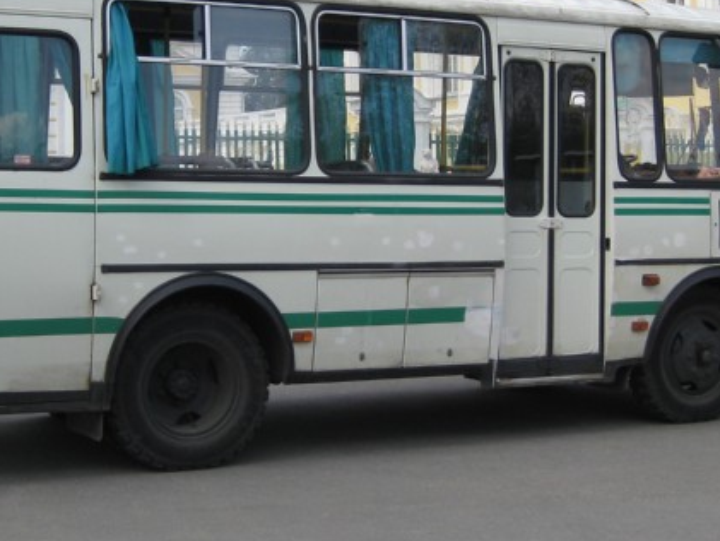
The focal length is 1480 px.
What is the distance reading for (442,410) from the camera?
38.1 ft

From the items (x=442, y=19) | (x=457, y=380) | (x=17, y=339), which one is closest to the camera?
(x=17, y=339)

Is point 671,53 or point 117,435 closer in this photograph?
point 117,435

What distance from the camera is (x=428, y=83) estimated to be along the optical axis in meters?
9.82

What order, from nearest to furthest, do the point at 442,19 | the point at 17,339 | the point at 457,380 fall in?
1. the point at 17,339
2. the point at 442,19
3. the point at 457,380

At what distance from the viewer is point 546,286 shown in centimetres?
1028

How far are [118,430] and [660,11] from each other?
5.14 meters

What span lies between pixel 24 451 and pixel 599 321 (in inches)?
159

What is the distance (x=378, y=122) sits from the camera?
31.5 feet

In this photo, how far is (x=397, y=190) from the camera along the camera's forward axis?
958cm

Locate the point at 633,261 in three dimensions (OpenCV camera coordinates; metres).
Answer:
(1.94, -0.07, 10.63)

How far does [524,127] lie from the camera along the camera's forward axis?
10.2 metres

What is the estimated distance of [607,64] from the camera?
10614 millimetres

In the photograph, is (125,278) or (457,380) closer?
(125,278)

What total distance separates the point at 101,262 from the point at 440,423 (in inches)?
134

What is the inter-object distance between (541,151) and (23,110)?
3727mm

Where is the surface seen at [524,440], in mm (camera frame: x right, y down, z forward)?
(1116, 1156, 10235)

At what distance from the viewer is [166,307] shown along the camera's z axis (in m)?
8.86

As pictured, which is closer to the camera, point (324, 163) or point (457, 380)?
point (324, 163)

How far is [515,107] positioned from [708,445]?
8.57ft

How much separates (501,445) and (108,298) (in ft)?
9.80

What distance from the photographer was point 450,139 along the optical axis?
9880 millimetres

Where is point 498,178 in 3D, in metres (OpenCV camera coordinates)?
(0.93, -0.62, 10.06)
